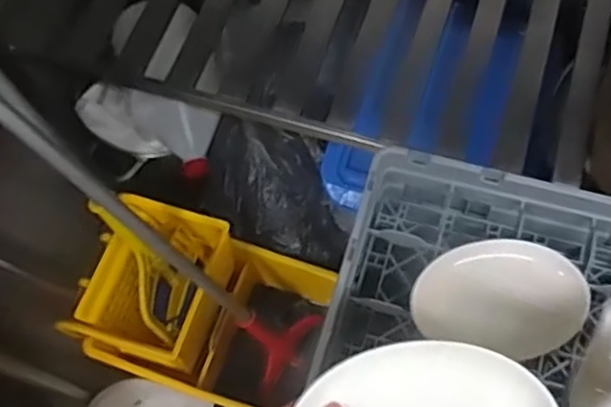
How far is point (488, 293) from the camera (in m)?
0.737
